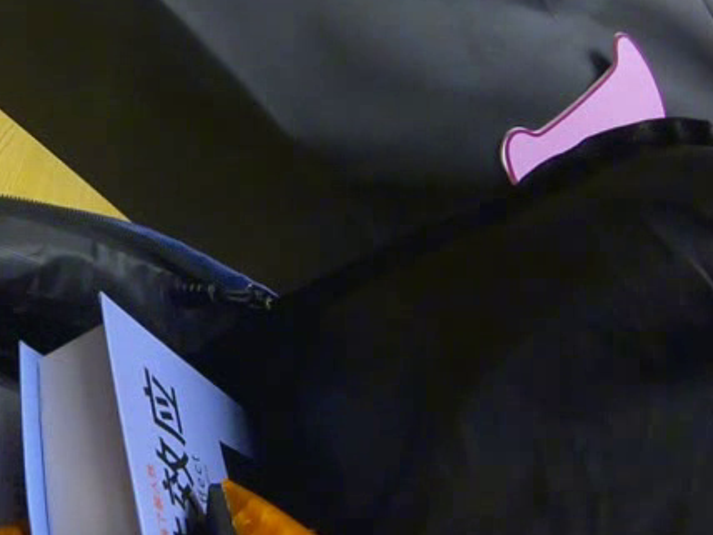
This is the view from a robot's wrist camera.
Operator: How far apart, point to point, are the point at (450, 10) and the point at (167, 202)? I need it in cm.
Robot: In the real scene, the point at (450, 10) and the point at (167, 202) are separated by 35.9 cm, point to point.
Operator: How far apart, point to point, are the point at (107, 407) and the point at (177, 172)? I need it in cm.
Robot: In the real scene, the point at (107, 407) and the point at (177, 172) are separated by 37.0 cm, point to point.
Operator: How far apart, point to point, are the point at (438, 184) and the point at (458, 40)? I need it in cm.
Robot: In the real scene, the point at (438, 184) and the point at (458, 40) are separated by 16.6 cm, point to point.
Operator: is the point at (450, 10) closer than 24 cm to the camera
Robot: no
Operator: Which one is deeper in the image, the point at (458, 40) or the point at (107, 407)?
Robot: In terms of distance to the camera, between the point at (107, 407) and the point at (458, 40) the larger belongs to the point at (458, 40).
